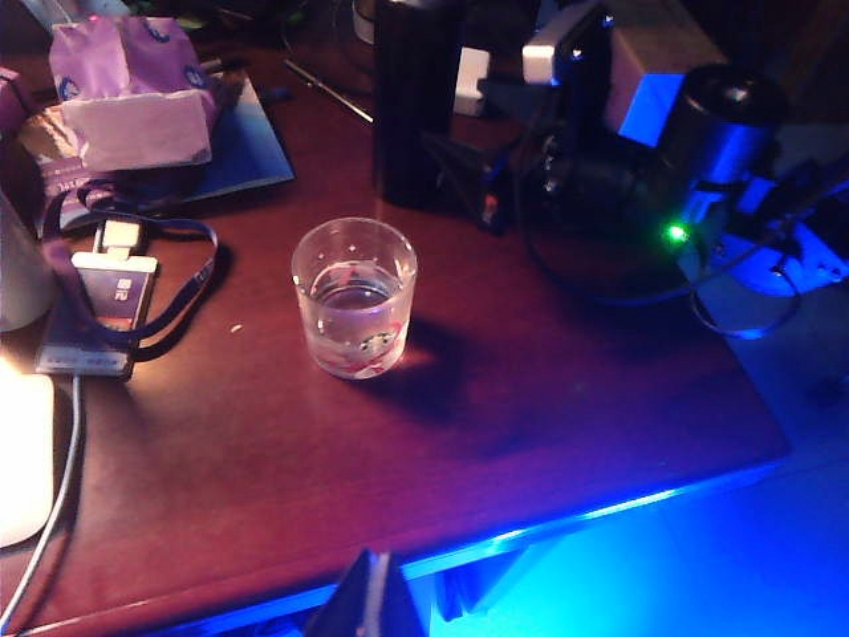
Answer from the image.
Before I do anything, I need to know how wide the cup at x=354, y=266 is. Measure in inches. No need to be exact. 3
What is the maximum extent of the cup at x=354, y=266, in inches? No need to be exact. 4
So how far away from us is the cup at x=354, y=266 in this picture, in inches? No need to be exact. 17
